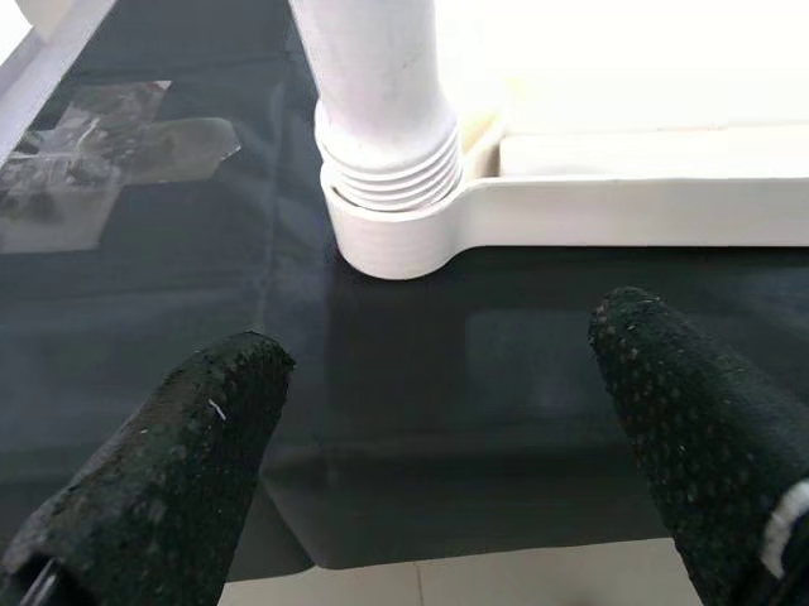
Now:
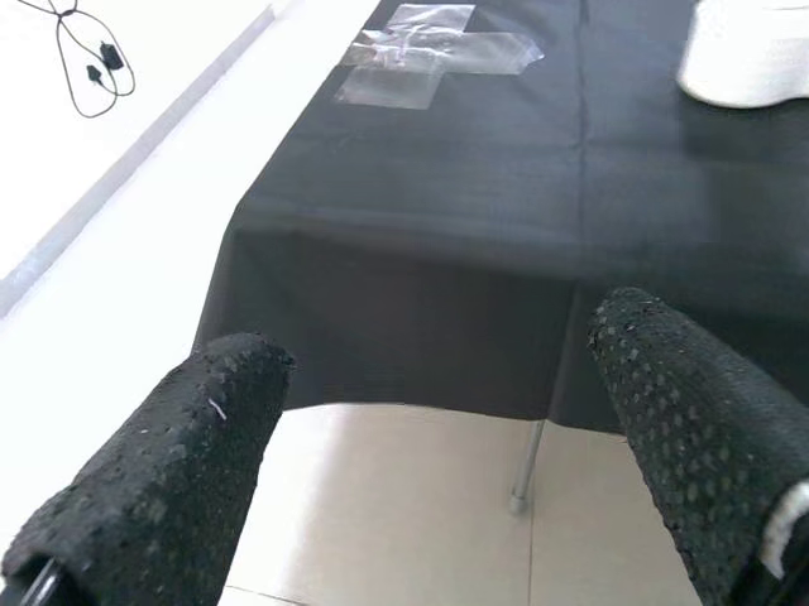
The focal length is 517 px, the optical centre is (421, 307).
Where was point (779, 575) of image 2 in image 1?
on the gripper
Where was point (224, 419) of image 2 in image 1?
on the gripper
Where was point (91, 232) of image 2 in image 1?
out of view
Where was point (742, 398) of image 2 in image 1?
on the gripper
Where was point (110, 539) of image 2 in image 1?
on the gripper
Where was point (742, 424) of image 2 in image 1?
on the gripper
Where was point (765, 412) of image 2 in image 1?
on the gripper
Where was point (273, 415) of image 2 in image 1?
on the gripper
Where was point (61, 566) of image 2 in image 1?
on the gripper
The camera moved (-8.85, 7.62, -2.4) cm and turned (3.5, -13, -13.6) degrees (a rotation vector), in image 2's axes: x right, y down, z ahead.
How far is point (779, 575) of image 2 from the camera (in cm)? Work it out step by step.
Same point in image 1: it moves with the camera, so can't triangulate
Estimated depth: about 5.7 cm
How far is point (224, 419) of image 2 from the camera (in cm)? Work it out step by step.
Same point in image 1: it moves with the camera, so can't triangulate
Estimated depth: about 7.1 cm
